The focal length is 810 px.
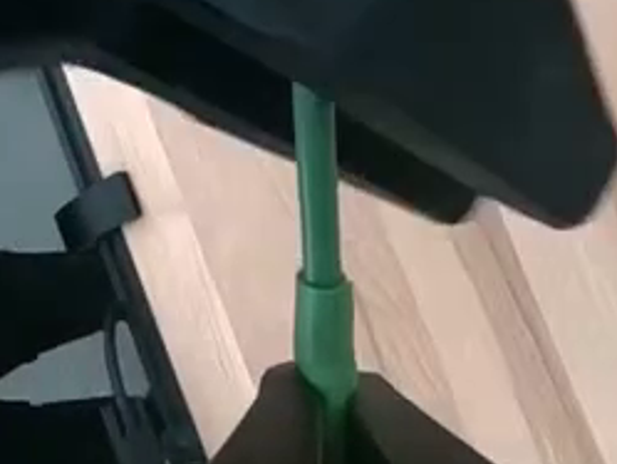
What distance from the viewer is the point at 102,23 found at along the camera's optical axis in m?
0.100

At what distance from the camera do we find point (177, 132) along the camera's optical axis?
1.245 feet

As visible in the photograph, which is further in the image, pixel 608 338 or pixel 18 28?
pixel 608 338

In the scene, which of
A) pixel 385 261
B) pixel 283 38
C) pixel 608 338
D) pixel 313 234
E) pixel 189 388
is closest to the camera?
pixel 283 38

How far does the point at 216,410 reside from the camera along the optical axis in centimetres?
38.5

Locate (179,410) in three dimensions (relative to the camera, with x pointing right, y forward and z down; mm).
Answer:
(-66, 396, 90)

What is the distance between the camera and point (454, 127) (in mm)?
75

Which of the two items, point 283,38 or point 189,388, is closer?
point 283,38

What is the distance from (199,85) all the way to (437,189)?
0.035m

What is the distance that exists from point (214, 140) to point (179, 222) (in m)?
0.045

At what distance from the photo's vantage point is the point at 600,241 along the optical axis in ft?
0.951

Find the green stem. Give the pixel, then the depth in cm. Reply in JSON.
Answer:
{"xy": [323, 336], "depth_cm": 9.4}

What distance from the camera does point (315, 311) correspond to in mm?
94

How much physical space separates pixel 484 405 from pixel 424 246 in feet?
0.220

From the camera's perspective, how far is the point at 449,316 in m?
0.321

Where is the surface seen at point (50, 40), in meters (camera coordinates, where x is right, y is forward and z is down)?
(-0.033, 0.099, -0.024)

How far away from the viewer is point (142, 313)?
40.4 cm
